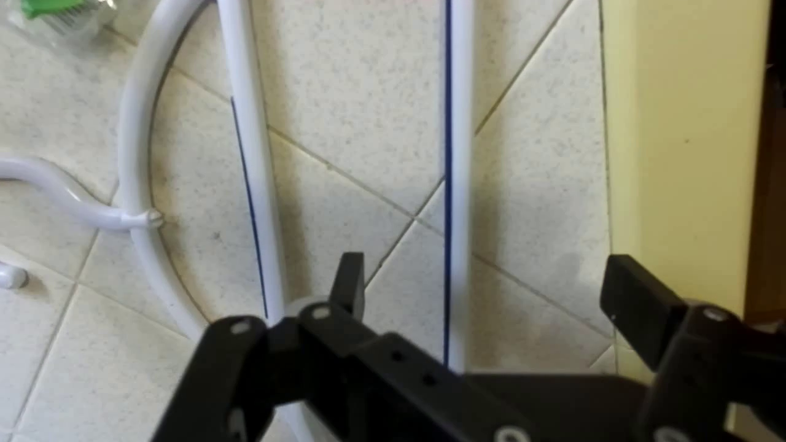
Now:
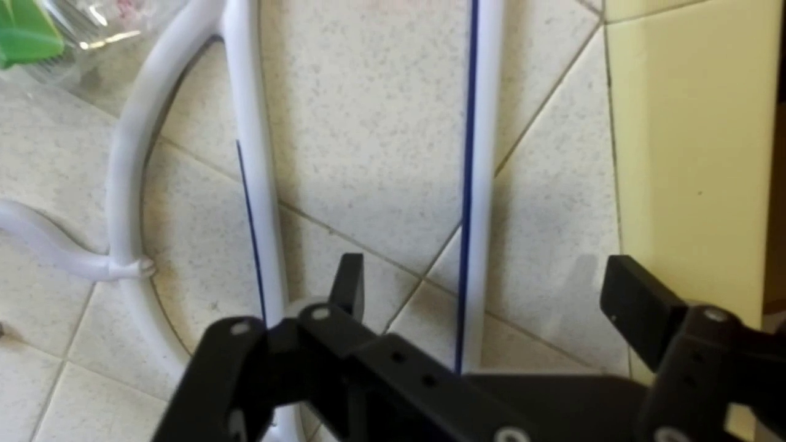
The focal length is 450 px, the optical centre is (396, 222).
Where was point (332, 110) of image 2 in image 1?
[334, 45]
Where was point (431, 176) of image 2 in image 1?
[426, 115]
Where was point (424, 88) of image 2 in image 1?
[421, 26]
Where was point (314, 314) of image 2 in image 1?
on the gripper
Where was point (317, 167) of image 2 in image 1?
[318, 102]
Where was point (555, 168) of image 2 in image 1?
[546, 112]
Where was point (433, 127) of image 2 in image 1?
[429, 66]
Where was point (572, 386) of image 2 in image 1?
on the gripper
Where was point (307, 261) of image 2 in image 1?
[306, 196]
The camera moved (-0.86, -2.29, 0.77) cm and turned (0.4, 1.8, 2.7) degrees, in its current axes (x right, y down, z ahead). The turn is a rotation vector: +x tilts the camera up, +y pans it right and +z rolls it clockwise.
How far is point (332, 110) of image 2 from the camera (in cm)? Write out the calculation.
Match in image 1: (334, 45)
Lens distortion: small
Without the rotation = (334, 45) rotated by (-0.4, -1.8, -2.7) degrees = (311, 51)
Disparity in y = 51 - 110 = -59 px
Pixels from centre = 51 - 222 = -171 px
Depth = (focal length * move down - pixels from centre * move ahead) / disparity = (450 * (-2.29) - (-171) * 0.77) / (-59) = (-1030.5 - (-131.67)) / (-59) = -898.83 / (-59) = 15.2 cm
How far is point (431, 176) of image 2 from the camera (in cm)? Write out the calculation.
Match in image 1: (426, 115)
Lens distortion: small
Without the rotation = (426, 115) rotated by (-0.4, -1.8, -2.7) degrees = (407, 118)
Disparity in y = 118 - 176 = -58 px
Pixels from centre = 118 - 222 = -104 px
Depth = (focal length * move down - pixels from centre * move ahead) / disparity = (450 * (-2.29) - (-104) * 0.77) / (-58) = (-1030.5 - (-80.08)) / (-58) = -950.42 / (-58) = 16.4 cm
